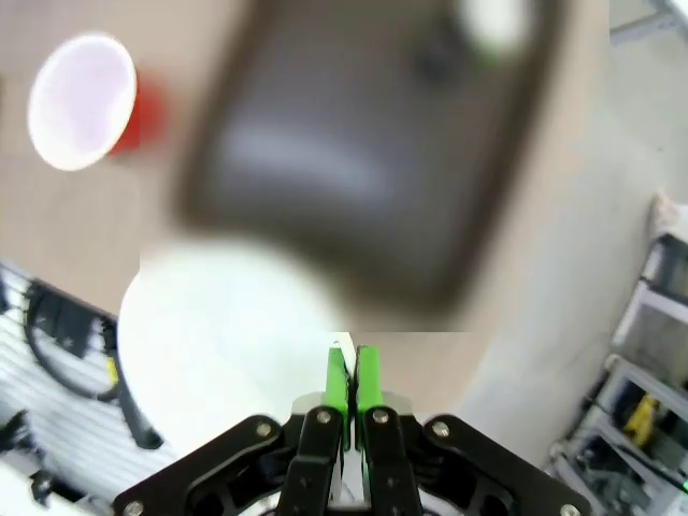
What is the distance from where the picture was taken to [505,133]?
349 millimetres

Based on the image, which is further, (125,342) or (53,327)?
(53,327)

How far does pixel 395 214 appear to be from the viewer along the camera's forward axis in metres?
0.359

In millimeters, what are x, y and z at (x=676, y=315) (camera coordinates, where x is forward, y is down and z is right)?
(1299, 218, 1469)

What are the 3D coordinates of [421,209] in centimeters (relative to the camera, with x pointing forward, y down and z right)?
(36.0, -5.4, 6.8)

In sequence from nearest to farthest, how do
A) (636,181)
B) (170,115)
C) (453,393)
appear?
(170,115), (453,393), (636,181)

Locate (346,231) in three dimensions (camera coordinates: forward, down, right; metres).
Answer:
(0.358, -0.033, -0.003)

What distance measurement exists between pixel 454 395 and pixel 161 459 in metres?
0.496

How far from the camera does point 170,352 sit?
0.590 ft

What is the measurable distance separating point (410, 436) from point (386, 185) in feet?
0.921

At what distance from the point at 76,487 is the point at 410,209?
2.727 ft

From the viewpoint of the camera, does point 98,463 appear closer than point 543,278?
Yes

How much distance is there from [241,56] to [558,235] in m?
1.476

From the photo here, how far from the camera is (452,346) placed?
395 millimetres

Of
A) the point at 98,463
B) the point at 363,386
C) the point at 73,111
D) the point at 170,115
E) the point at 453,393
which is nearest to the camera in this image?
the point at 363,386

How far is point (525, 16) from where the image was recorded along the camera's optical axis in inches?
12.65

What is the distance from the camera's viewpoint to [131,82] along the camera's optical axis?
216 millimetres

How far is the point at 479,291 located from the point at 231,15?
0.367 metres

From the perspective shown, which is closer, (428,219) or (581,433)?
(428,219)

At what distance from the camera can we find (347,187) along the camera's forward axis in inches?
13.73

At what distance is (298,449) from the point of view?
9.0 cm

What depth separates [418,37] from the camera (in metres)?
0.320

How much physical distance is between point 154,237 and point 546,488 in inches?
14.49
